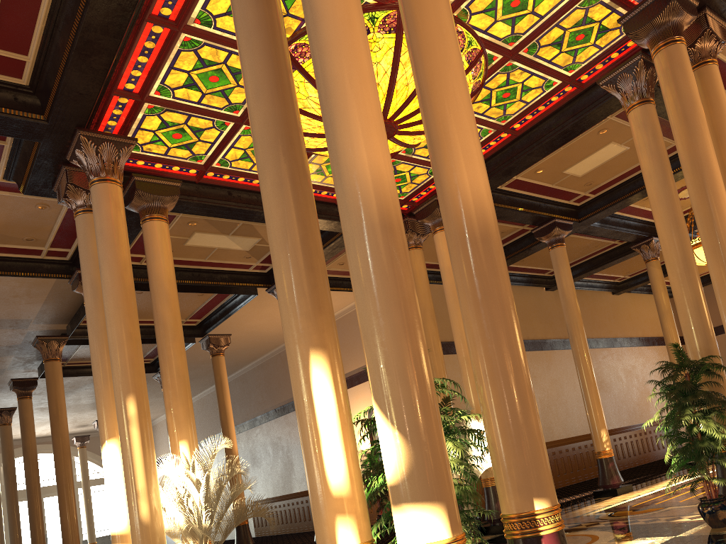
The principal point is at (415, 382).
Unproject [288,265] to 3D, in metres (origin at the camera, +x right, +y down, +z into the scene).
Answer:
(-0.81, -0.75, 3.98)

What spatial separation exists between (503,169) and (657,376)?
1440 centimetres

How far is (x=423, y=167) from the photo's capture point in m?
10.3

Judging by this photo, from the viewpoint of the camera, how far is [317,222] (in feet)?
13.6

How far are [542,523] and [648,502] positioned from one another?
748 centimetres

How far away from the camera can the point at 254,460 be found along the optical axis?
75.7 feet

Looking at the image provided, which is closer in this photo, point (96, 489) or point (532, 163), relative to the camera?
point (532, 163)

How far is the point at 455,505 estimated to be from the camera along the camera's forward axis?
127 inches

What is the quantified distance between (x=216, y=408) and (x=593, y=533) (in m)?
20.2

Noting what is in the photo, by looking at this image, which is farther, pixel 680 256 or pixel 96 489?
pixel 96 489

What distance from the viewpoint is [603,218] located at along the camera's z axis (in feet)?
46.6

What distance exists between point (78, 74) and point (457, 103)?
4558mm

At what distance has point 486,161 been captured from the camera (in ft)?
34.2

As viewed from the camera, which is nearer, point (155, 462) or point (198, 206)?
point (155, 462)

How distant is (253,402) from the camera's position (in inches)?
901

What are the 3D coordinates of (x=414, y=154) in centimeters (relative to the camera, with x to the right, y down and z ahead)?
(-1, -362, 979)

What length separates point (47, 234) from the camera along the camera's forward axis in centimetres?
1003

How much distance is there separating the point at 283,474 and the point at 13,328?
9.68m

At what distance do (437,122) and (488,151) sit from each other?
6592 millimetres

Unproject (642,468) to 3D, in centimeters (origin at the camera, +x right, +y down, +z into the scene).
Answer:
(697, 261, 1848)

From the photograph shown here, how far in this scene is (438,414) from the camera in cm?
330

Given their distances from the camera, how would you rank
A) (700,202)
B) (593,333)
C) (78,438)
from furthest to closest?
(78,438) → (593,333) → (700,202)

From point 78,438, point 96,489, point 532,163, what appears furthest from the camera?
point 96,489
